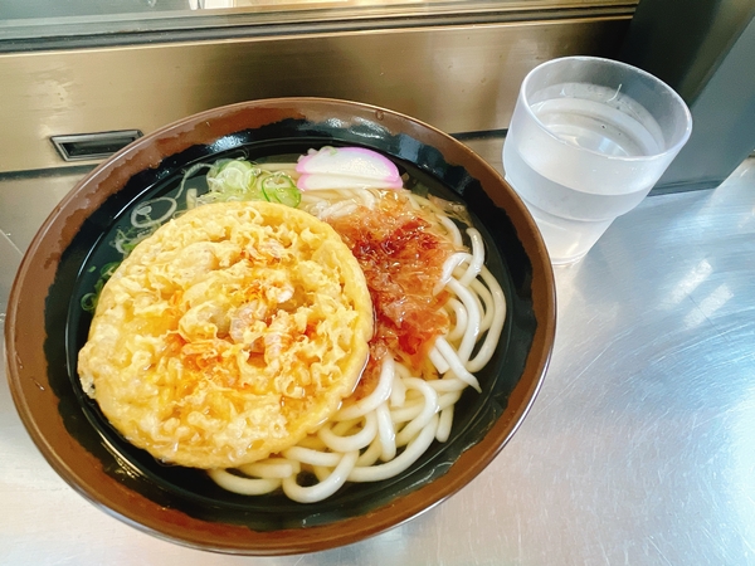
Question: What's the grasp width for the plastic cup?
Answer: about 70 mm

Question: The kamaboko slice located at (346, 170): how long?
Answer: about 45 mm

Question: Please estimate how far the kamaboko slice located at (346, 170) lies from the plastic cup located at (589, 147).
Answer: about 110 mm

